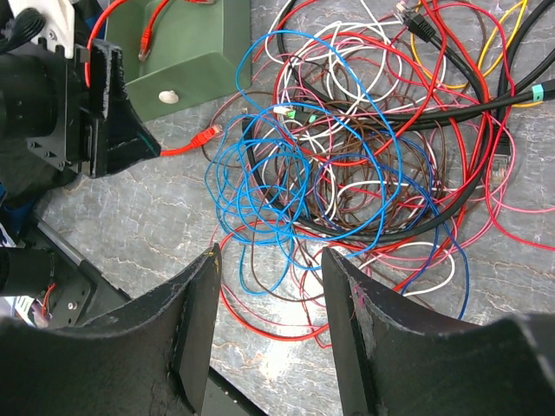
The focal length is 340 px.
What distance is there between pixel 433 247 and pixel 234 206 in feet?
0.628

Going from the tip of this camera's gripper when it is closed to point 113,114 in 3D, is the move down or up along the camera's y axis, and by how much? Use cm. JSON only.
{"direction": "up", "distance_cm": 9.4}

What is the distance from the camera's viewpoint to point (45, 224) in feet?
1.665

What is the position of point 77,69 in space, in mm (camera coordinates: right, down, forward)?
(-133, -93, 225)

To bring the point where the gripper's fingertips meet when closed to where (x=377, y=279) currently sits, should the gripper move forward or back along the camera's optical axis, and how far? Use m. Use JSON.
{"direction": "forward", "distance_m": 0.130}

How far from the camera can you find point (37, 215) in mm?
522

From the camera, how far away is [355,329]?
0.296 ft

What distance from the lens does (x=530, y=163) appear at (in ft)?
0.819

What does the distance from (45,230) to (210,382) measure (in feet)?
1.174

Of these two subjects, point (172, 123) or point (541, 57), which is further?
point (172, 123)

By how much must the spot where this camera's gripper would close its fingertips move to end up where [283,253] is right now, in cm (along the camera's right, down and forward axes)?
(0.9, 2.2, 17.5)

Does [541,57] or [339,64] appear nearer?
[541,57]

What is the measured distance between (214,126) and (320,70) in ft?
0.442

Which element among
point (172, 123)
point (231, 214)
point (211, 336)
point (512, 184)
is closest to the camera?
point (211, 336)

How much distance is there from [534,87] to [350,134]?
0.432ft

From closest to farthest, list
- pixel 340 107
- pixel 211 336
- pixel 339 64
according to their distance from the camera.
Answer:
pixel 211 336, pixel 340 107, pixel 339 64

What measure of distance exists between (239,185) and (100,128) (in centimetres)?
14.9

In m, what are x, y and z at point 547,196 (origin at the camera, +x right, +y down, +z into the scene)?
(0.195, -0.009, 0.241)

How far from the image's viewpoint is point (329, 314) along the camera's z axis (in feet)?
0.430

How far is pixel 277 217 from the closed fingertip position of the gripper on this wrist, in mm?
156

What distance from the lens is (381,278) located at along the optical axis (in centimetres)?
27.9

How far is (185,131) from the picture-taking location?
0.414 meters

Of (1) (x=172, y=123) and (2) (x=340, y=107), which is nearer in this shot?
(2) (x=340, y=107)

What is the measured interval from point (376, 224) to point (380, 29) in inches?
7.19

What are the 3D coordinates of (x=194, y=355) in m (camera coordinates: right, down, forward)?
(-0.024, 0.043, 0.099)

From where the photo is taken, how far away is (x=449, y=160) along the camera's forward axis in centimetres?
27.4

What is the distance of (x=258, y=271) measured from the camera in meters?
0.332
